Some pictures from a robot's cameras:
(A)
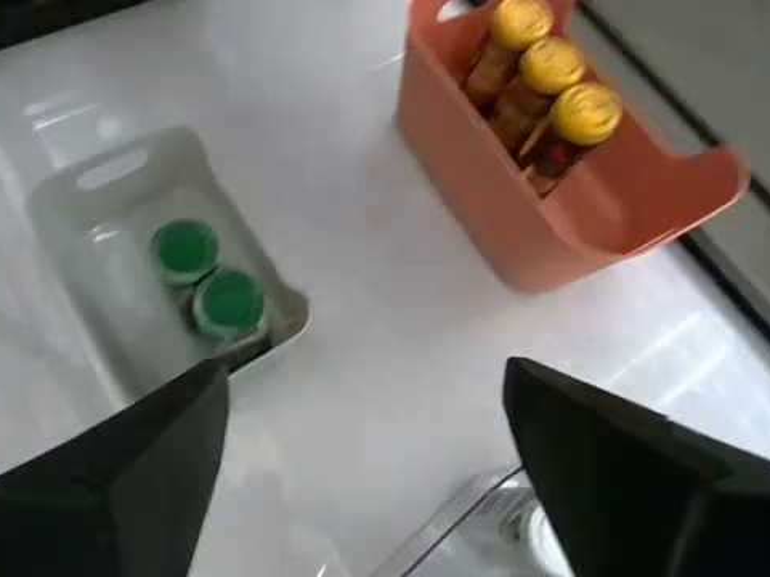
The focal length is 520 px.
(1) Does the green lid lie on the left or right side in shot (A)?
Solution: Left.
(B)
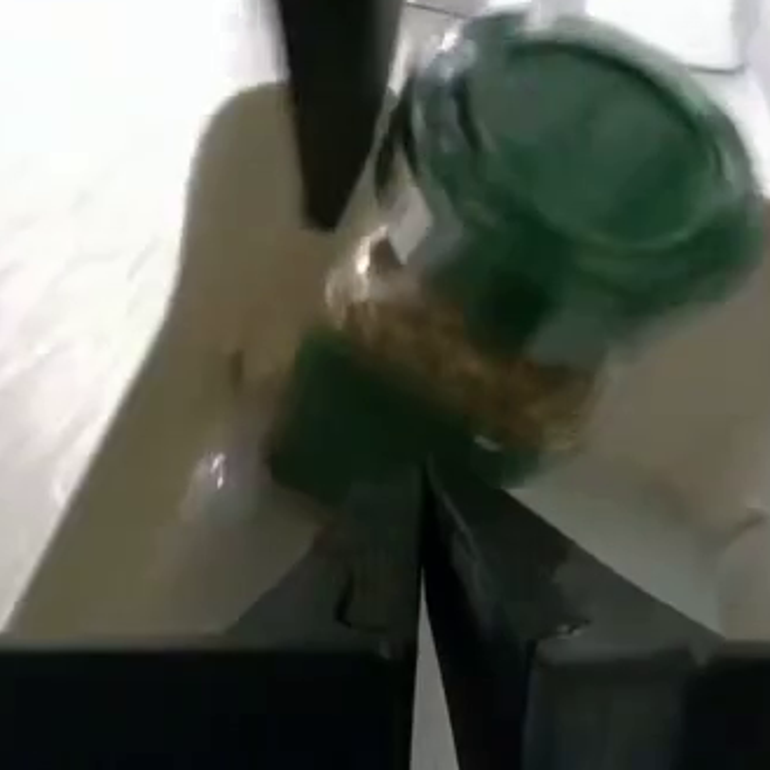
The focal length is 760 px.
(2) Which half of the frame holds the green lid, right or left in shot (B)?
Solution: Right.
